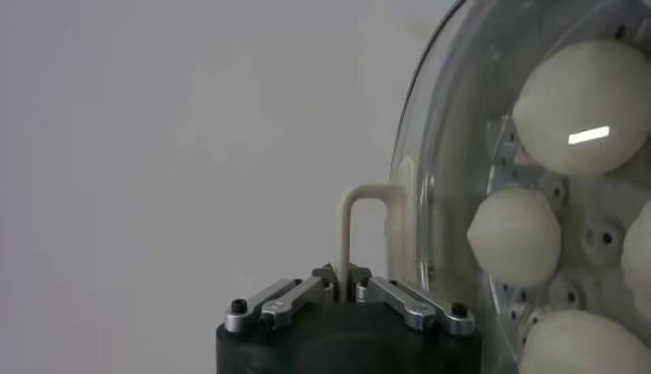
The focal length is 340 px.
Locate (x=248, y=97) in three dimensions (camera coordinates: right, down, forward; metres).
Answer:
(-0.123, -0.143, 0.523)

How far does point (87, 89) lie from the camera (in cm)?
51.1

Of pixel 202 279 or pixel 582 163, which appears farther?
pixel 202 279

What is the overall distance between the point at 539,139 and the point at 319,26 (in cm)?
44.5

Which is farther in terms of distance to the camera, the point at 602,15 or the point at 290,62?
the point at 290,62

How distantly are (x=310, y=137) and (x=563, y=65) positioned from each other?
1.238 feet

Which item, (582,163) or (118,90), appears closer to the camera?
(582,163)

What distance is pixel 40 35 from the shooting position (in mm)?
515

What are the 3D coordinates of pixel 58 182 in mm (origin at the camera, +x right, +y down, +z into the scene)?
(-405, -9, 499)

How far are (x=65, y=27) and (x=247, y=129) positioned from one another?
328 millimetres

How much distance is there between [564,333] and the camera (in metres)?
0.167

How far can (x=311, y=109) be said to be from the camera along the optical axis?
0.527 m

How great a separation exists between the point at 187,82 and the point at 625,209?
0.538 m

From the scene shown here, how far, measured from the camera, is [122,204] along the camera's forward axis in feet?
1.637

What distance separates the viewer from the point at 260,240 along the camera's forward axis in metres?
0.504

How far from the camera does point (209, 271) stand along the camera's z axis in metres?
0.496

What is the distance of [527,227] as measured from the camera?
219 millimetres

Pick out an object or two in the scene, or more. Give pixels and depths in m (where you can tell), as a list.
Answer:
- cover (432,182)
- steamed baozi (514,236): 0.223 m
